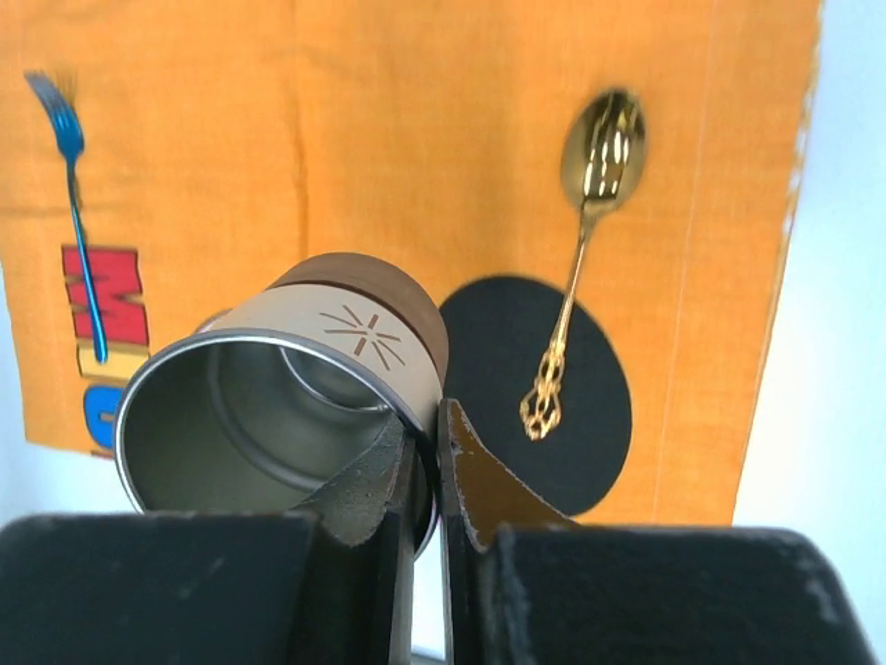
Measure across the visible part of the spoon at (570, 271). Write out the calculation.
Real size ≈ 20.3 cm
Edges: (525, 430), (623, 89)
Apparent size = sqrt((623 - 525)^2 + (430 - 89)^2) = 355 px
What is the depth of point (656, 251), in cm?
30.4
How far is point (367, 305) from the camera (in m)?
0.15
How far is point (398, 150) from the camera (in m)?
0.33
